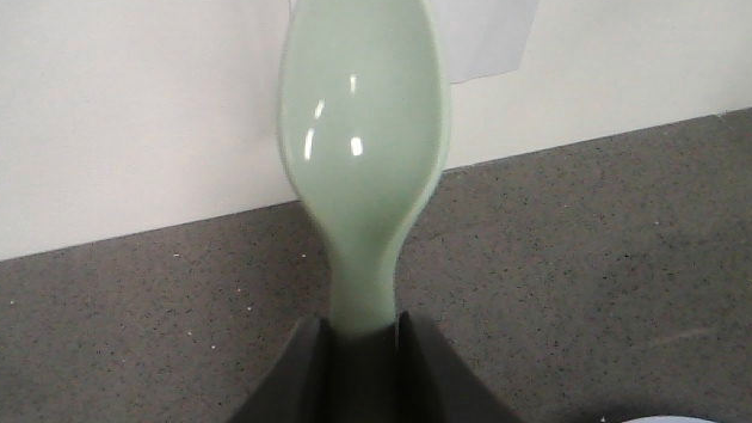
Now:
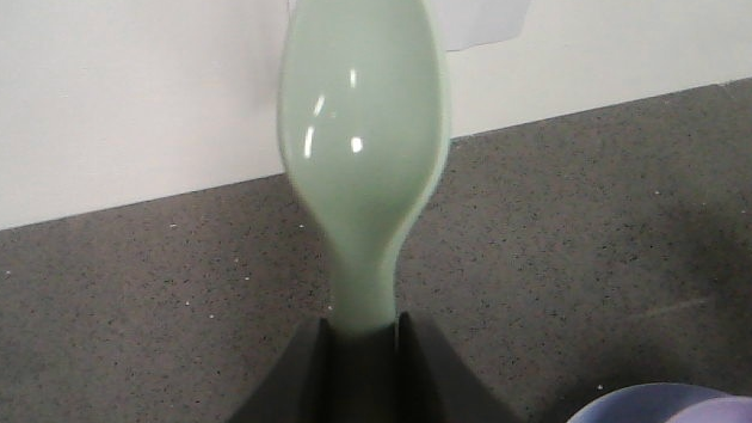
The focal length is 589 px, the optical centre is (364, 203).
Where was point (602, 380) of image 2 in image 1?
[604, 413]
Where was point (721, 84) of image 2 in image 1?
[718, 114]
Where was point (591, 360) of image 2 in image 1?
[593, 392]
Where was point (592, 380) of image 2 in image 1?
[595, 413]
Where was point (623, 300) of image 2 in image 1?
[625, 331]
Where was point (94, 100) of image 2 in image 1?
[101, 133]
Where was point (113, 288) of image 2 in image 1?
[116, 318]
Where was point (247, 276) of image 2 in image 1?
[249, 306]
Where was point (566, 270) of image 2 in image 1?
[567, 301]
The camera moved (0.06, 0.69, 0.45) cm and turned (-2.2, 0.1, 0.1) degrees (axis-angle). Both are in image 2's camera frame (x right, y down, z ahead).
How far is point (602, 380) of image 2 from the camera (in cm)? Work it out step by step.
Match in image 1: (604, 413)
Lens distortion: small
Corrected for the turn = (604, 413) rotated by (2.2, -0.1, -0.1) degrees = (600, 387)
Shift in y = 387 - 380 = 7 px, too small to triangulate
Depth: about 44.3 cm
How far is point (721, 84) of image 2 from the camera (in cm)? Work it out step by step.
Match in image 1: (718, 114)
Lens distortion: small
Corrected for the turn = (718, 114) rotated by (2.2, -0.1, -0.1) degrees = (719, 90)
Shift in y = 90 - 84 = 6 px, too small to triangulate
Depth: about 62.5 cm
